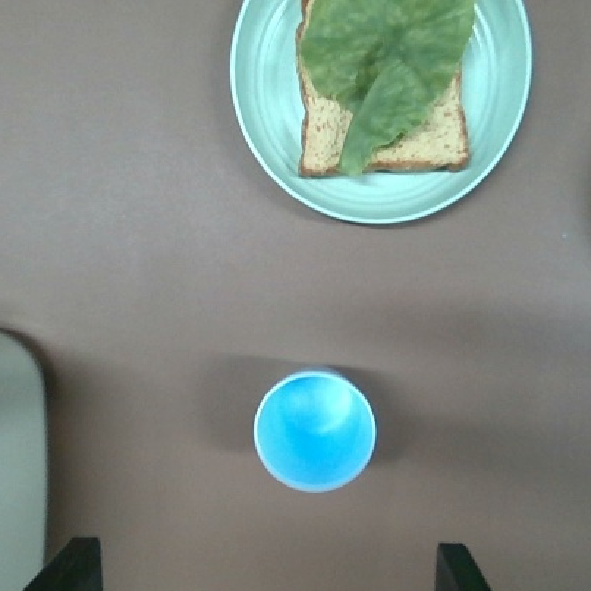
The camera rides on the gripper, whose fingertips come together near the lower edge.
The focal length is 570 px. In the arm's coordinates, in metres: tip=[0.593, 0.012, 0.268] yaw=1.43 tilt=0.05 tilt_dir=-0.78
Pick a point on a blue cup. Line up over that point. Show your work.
Blue cup: at (316, 421)
Where the gripper would land: (302, 395)
Error right in the picture ≈ 0.010 m
Error up in the picture ≈ -0.022 m
Picture right, in the arm's axes = (cos(yaw), sin(yaw)) = (cos(1.43), sin(1.43)) = (0.140, 0.990)
Picture up, in the arm's axes = (-sin(yaw), cos(yaw)) = (-0.990, 0.140)
Move = error right * picture right + error up * picture up = 0.010 * (0.140, 0.990) + (-0.022) * (-0.990, 0.140) = (0.023, 0.007) m
New position = tip + move = (0.593, 0.012) + (0.023, 0.007) = (0.616, 0.019) m
Distance to move = sqrt(0.023^2 + 0.007^2) = 0.024 m
Lined up before moving (within 0.02 m)? 0.024 >= 0.02, so no
